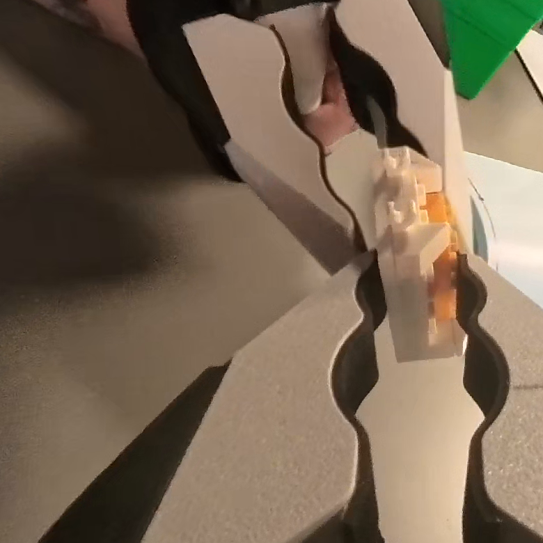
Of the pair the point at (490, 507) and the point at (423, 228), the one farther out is the point at (423, 228).
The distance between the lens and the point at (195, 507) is 0.076 m.
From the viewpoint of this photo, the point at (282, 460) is 0.079 m away.
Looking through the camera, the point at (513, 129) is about 0.429 m away.
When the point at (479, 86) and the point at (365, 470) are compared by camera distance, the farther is the point at (479, 86).
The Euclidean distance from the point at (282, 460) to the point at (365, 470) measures 0.012 m.
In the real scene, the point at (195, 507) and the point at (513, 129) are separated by 0.436 m, point to point.
